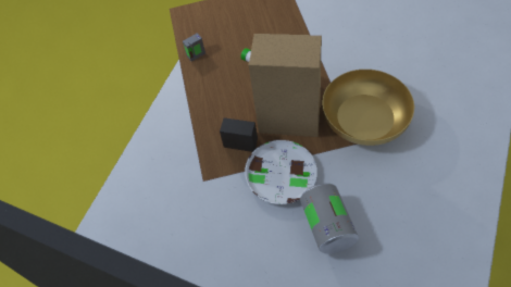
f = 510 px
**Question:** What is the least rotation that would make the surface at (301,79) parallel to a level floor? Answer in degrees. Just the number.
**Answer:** 90

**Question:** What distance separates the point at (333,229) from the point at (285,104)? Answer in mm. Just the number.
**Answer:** 258

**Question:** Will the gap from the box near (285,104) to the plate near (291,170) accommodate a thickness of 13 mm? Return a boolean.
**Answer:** true

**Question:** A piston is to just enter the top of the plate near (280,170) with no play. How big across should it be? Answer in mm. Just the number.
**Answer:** 142

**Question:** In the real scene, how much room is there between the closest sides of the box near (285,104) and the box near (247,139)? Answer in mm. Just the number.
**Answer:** 15

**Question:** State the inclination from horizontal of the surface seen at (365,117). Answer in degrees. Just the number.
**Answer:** 0

